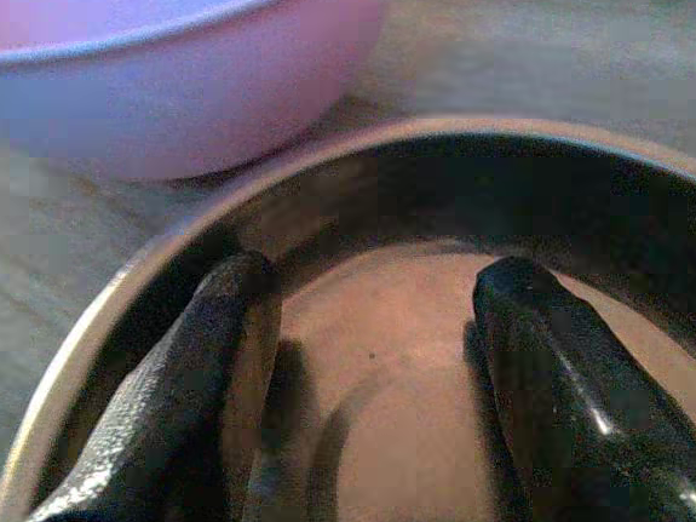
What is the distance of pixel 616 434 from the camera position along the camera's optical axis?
5.7 centimetres

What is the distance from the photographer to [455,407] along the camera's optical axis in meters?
0.102

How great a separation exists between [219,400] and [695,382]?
0.093 m

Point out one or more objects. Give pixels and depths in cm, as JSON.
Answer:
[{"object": "lilac bowl", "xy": [159, 74], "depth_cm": 8.8}]

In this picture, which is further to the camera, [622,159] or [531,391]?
[622,159]

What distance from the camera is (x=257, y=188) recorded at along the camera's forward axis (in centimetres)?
10.3

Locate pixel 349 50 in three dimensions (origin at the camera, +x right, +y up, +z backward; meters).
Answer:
(0.000, 0.049, -0.113)

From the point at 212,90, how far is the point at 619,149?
0.082m

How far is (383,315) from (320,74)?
0.057 meters

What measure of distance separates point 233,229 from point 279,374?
32 mm

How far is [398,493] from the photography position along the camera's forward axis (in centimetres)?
9.0

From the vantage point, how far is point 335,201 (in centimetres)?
11.3

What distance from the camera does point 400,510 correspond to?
88 mm

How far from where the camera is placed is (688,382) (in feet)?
0.325

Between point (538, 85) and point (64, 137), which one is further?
point (538, 85)

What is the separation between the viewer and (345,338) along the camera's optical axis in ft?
0.363

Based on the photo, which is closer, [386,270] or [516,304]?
[516,304]

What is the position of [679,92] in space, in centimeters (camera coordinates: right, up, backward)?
(10.1, 5.1, -15.0)
